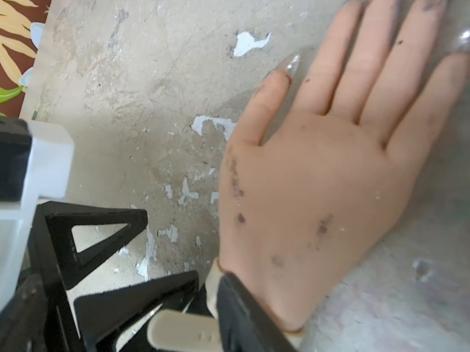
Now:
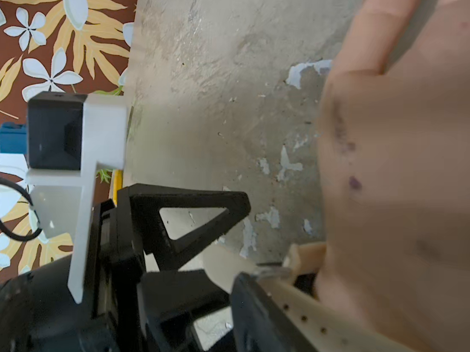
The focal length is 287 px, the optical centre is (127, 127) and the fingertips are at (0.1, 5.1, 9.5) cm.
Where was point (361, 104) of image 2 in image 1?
[248, 164]
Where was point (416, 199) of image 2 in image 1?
[277, 234]
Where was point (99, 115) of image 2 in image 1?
[48, 151]
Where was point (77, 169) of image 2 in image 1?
[16, 202]
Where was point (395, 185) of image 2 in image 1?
[266, 224]
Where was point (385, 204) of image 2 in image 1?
[257, 233]
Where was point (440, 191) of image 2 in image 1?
[289, 231]
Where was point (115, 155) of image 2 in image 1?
[58, 188]
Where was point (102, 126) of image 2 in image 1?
[49, 161]
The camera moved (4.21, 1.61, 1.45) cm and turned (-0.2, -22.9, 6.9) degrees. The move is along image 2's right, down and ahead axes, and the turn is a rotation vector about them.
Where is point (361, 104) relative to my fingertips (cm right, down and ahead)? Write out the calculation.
Match in image 1: (248, 164)
Lens distortion: small
Corrected for the turn = (248, 164) rotated by (0.2, 22.9, -6.9) degrees = (427, 147)
Shift in x = 427 − 361 = 66 px
Pixels from centre = 427 − 127 = 300 px
Depth = (focal length × move right − pixels from centre × move ahead) / shift = (287 × 4.21 − 300 × 1.45) / 66 = (1208.27 − 435) / 66 = 773.27 / 66 = 11.7 cm
Right of the camera = (x − centre x) × depth / focal length = (361 − 127) × 11.7 / 287 = 9.5 cm
Down from the camera = (y − centre y) × depth / focal length = (104 − 127) × 11.7 / 287 = -0.9 cm
Offset = (right, down, depth) − fingertips = (9.5, -0.9, 11.7) − (0.1, 5.1, 9.5) = (9.4, -6.0, 2.2) cm
If I closed now, would that point be between the fingertips? no
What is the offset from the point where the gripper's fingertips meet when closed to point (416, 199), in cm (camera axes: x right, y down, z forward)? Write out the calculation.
Match in image 1: (277, 234)
Lens distortion: small
Corrected for the turn = (277, 234) rotated by (0.2, 22.9, -6.9) degrees = (494, 241)
Shift in x = 494 − 416 = 78 px
Pixels from centre = 494 − 127 = 367 px
Depth = (focal length × move right − pixels from centre × move ahead) / shift = (287 × 4.21 − 367 × 1.45) / 78 = (1208.27 − 532.15) / 78 = 676.12 / 78 = 8.7 cm
Right of the camera ≈ 8.8 cm
Down from the camera ≈ 2.0 cm
Offset = (right, down, depth) − fingertips = (8.8, 2.0, 8.7) − (0.1, 5.1, 9.5) = (8.7, -3.1, -0.8) cm
If I closed now, would that point be between the fingertips? no
